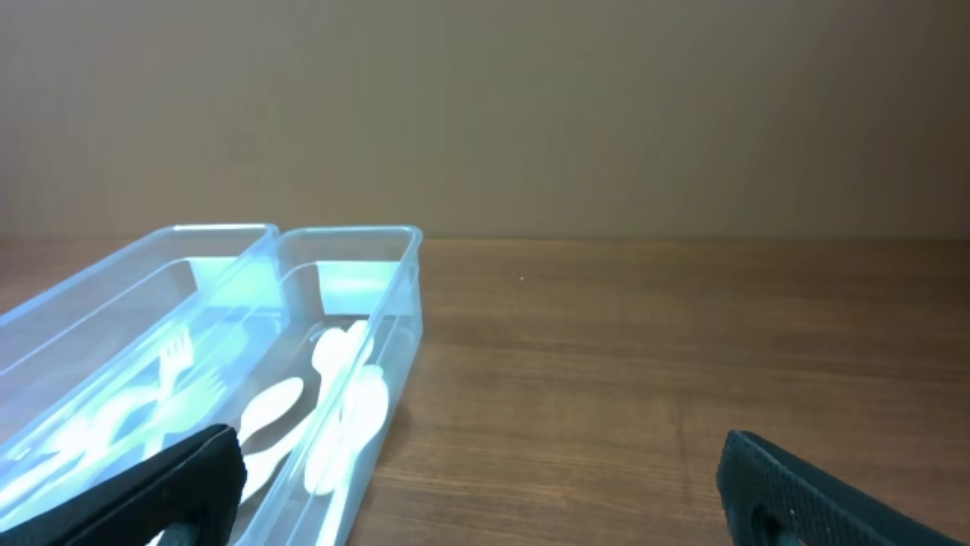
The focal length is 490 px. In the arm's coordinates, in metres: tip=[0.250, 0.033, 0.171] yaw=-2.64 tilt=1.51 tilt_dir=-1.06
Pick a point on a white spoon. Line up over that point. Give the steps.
White spoon: pixel (275, 401)
Going straight down, the gripper lands: below the image
Gap right in the image ~ -0.172 m
Gap up in the image ~ 0.219 m
Image right, in the arm's axes = (cos(yaw), sin(yaw)) = (cos(-2.64), sin(-2.64)) = (-0.877, -0.481)
Image up, in the arm's axes = (-sin(yaw), cos(yaw)) = (0.481, -0.877)
Move = gap right * image right + gap up * image up = -0.172 * (-0.877, -0.481) + 0.219 * (0.481, -0.877) = (0.256, -0.109) m
New position = tip + move = (0.250, 0.033) + (0.256, -0.109) = (0.506, -0.076) m
Length of the move = sqrt(0.256**2 + (-0.109)**2) = 0.278 m
Lined up already (within 0.02 m)? 0.278 >= 0.02, so no
